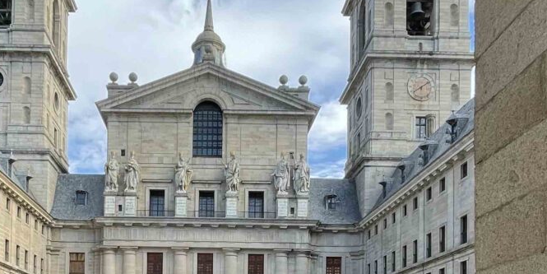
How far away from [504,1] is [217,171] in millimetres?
55769

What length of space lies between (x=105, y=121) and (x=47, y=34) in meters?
7.29

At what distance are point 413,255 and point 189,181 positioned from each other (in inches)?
725

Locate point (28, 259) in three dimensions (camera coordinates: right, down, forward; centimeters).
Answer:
(-1500, 751, 5345)

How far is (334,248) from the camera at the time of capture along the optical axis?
61.7 metres

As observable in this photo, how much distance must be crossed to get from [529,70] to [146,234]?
54432 mm

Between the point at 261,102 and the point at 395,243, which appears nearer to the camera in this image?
the point at 395,243

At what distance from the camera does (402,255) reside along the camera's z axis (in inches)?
1970

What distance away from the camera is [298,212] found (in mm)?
60007

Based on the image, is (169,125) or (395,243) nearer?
(395,243)

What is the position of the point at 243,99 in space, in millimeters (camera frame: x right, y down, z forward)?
(-2093, -2662, 61946)

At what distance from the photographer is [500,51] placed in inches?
238

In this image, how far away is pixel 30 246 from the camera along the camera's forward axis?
176 ft

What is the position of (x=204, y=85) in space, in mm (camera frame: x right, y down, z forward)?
(-4867, -3644, 61773)

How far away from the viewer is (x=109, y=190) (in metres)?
58.9

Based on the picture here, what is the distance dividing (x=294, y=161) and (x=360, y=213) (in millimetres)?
5987

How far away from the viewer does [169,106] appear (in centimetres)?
6115

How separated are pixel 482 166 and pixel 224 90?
2196 inches

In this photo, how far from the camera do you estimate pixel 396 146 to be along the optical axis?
6042 centimetres

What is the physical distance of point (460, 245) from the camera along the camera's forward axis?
39206 mm
